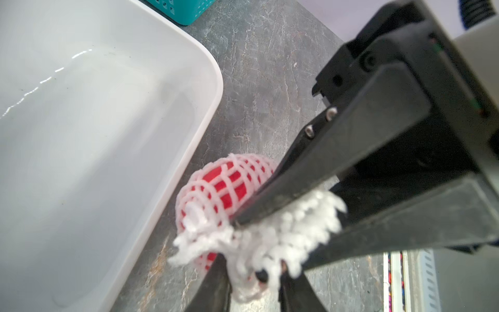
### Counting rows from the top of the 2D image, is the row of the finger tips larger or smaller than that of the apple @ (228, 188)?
larger

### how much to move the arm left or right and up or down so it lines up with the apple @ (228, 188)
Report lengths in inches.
0.4 in left and 1.4 in up

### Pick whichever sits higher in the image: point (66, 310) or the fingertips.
the fingertips

